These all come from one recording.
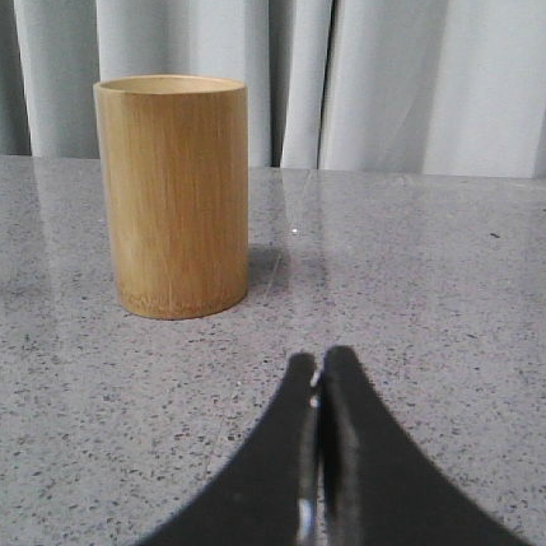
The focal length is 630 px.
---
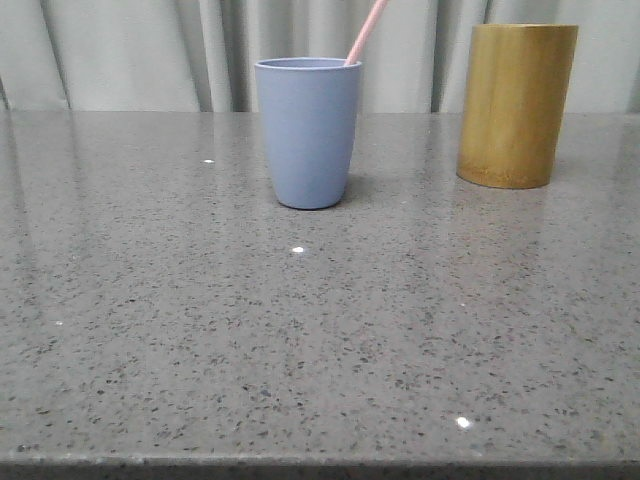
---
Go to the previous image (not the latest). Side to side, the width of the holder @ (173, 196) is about 0.079 meters.
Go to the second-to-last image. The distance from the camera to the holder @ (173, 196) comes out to 0.334 meters.
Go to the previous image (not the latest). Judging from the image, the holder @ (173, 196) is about 0.149 meters long.
